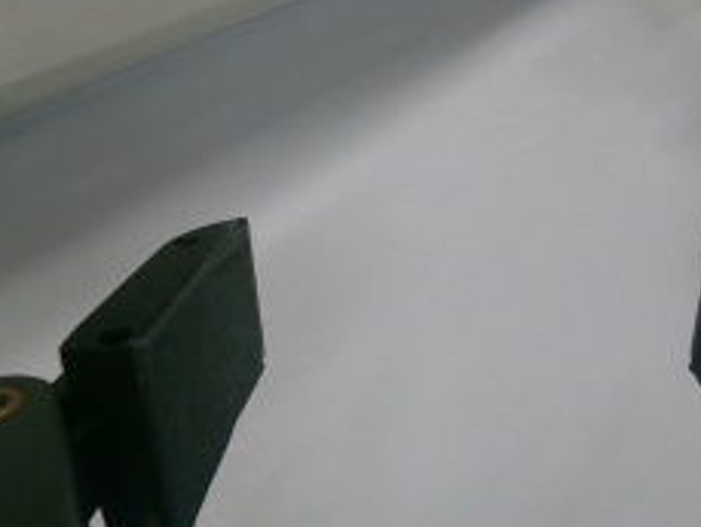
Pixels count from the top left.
the surface at (176, 442) depth - 3.2 in
the surface at (662, 102) distance to camera - 12.1 in
line length the surface at (148, 347) to the surface at (332, 387) - 4.9 in
camera-to-surface at (329, 393) distance - 7.7 in
depth gap the surface at (635, 476) vs the surface at (148, 347) - 5.1 in
estimated depth of the surface at (243, 206) - 8.6 in
